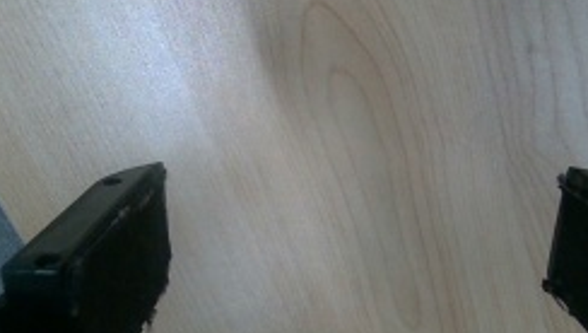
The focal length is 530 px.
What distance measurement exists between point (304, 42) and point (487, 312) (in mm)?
122

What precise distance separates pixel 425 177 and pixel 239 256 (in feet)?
0.235

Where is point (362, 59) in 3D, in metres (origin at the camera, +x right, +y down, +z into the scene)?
(0.022, -0.034, 0.166)

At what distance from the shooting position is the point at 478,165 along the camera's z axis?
17.7 cm

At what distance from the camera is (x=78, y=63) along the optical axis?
168 mm

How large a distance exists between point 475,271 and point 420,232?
0.088 feet

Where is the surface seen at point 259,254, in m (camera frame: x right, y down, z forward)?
(-0.013, 0.032, 0.190)

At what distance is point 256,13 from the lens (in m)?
0.162

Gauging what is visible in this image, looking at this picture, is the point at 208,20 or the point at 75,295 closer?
the point at 75,295

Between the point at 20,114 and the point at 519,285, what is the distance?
0.609ft

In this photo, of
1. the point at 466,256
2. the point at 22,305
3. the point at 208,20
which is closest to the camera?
the point at 22,305

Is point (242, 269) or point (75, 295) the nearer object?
point (75, 295)

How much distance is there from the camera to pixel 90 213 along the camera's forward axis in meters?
0.080

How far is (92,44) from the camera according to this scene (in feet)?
0.545

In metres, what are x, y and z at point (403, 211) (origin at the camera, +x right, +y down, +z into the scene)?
(0.039, 0.016, 0.183)

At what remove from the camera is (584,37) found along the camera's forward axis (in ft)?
0.533

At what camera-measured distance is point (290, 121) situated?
173mm

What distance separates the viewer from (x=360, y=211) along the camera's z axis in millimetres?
183

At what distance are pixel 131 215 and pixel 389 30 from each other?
0.109 metres

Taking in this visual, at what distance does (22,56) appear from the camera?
0.168 meters

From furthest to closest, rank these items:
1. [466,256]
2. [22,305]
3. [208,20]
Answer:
[466,256] → [208,20] → [22,305]

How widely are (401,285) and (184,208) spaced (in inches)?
3.31

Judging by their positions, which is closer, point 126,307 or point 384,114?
point 126,307
